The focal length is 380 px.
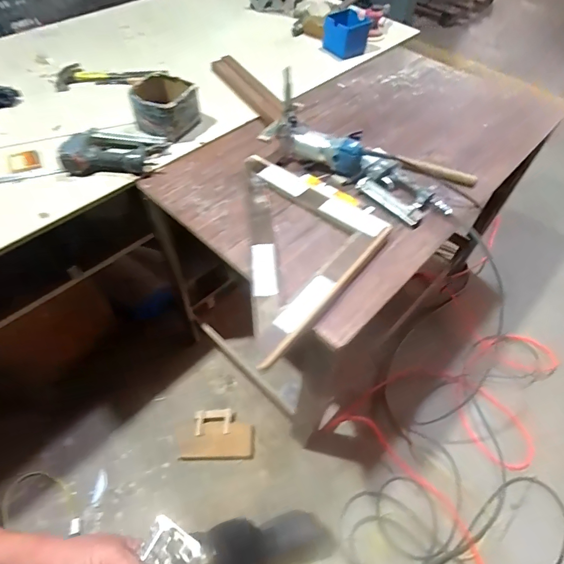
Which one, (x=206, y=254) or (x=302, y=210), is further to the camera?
(x=206, y=254)

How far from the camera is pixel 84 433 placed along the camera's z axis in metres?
1.339

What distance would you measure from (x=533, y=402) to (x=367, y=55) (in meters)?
1.514

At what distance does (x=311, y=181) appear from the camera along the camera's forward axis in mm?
976

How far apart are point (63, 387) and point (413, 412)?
4.234ft

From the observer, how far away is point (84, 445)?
131.1cm

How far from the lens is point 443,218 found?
92.7 cm

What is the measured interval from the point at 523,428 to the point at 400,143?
45.43 inches

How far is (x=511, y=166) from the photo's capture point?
1052 millimetres

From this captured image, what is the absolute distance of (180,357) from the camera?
1.585 meters

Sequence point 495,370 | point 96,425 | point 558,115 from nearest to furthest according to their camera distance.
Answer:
point 558,115 → point 96,425 → point 495,370

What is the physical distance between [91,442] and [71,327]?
0.416 meters

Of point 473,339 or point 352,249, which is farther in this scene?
point 473,339

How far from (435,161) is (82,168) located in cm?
92.9

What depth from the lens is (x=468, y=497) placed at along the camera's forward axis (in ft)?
4.177

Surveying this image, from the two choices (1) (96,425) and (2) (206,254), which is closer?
(2) (206,254)

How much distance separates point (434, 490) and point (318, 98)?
136.8cm

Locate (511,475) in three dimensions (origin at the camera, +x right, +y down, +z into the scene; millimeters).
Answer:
(802, 675, 1326)

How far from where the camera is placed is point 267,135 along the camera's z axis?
0.991 meters

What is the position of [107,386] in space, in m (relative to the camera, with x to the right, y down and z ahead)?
(-0.667, 0.402, 1.453)

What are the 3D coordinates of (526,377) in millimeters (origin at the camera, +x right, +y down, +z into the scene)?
(999, 389, 1547)

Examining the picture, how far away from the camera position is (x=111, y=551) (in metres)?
0.384

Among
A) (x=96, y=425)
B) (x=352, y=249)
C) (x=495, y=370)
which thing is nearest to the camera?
(x=352, y=249)
